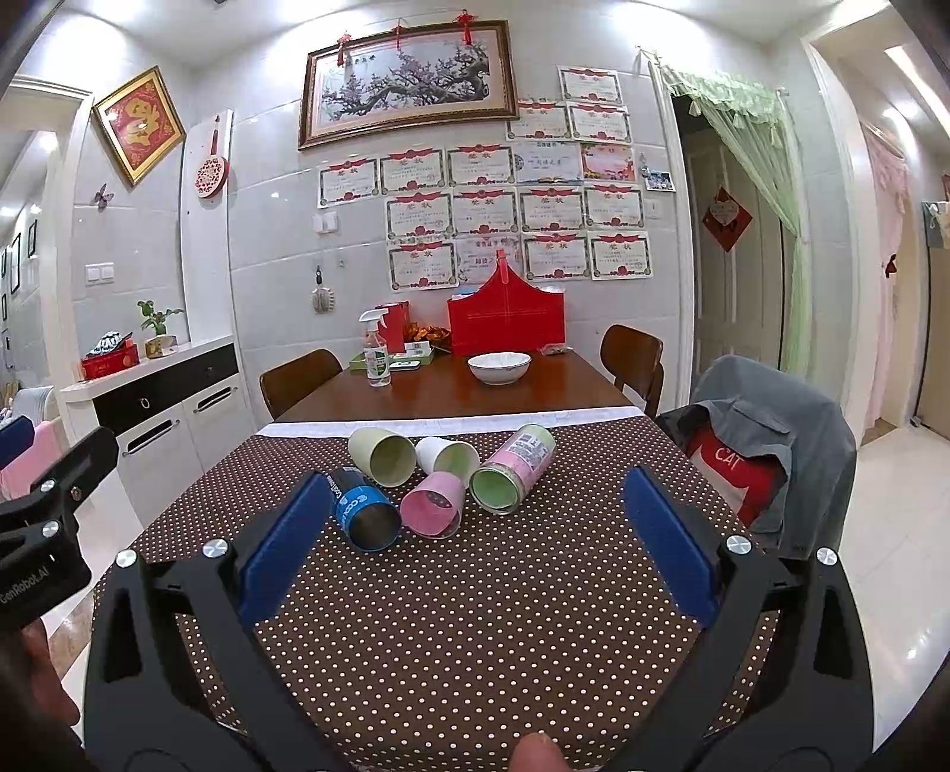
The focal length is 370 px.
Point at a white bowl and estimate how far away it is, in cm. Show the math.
Position in the image: (486, 373)
Endpoints: (471, 371), (528, 366)
Span in pixels = sqrt((528 - 471)^2 + (371 - 366)^2) = 57 px
True span ≈ 14.8 cm
Depth = focal length * true span / span in pixels = 370 * 14.8 / 57 = 96.1 cm
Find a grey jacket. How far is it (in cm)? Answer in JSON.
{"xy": [760, 411], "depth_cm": 58.8}
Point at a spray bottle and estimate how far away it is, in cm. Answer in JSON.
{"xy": [374, 347], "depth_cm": 101.8}
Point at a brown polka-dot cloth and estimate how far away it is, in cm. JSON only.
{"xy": [427, 652], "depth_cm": 23.7}
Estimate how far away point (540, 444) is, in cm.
48.1
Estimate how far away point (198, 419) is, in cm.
121.2
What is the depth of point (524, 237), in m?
1.413
